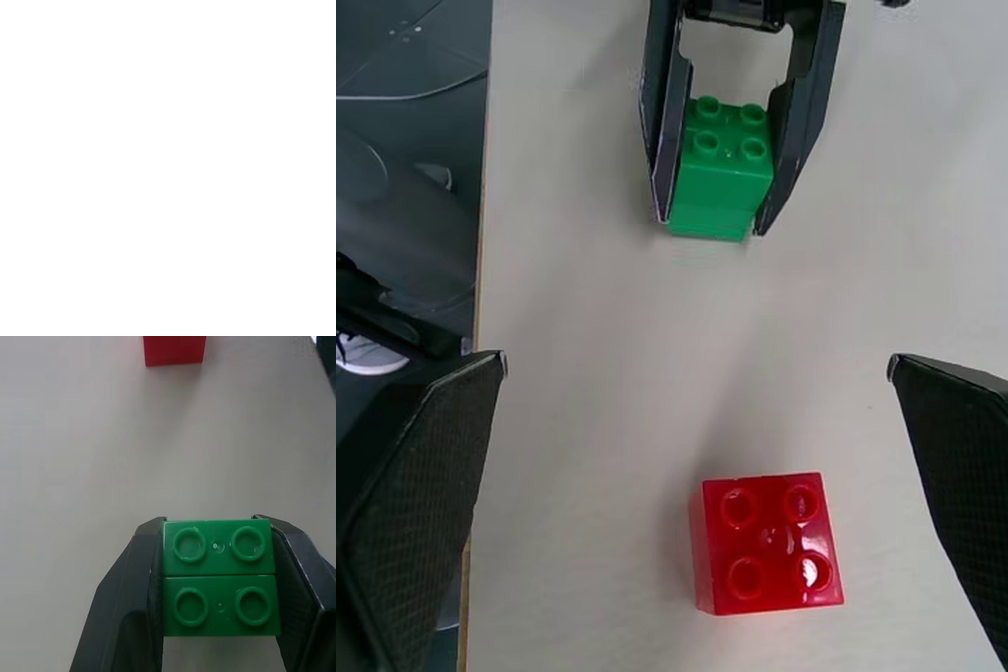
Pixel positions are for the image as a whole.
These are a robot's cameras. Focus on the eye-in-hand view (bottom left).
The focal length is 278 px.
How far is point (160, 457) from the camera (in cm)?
12.5
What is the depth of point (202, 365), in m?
0.145
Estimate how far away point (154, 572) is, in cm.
6.8
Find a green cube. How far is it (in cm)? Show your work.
Pixel: (221, 577)
Edge pixels: (222, 576), (222, 635)
Size in the image = 635 - 576 = 59 px
Real size ~ 1.6 cm
Depth = focal length * real size / size in the image = 278 * 1.6 / 59 = 7.5 cm
